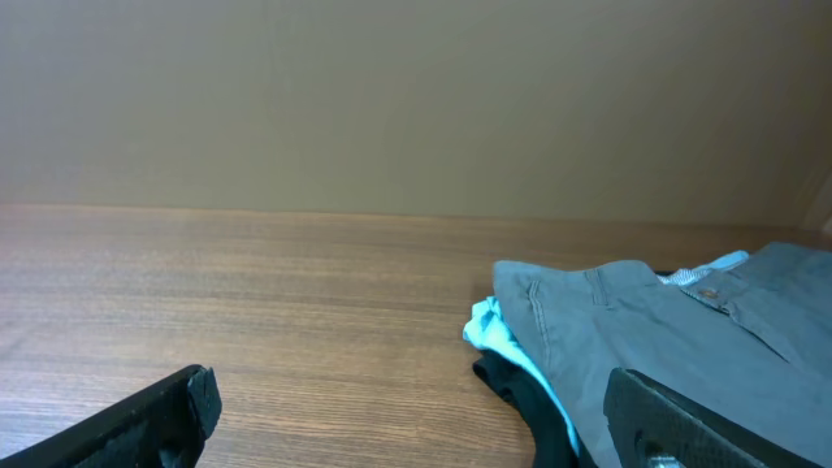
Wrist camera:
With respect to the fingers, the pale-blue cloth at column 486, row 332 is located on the right.
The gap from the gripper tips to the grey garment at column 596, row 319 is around 292mm.
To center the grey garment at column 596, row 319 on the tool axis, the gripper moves 148mm right and 135mm down.
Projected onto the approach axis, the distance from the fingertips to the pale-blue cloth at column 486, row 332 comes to 225mm.
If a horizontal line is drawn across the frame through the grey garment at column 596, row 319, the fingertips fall below it.
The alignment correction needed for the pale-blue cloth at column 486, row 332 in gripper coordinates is 63mm right and 159mm down.
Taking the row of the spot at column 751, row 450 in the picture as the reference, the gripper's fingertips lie above it.
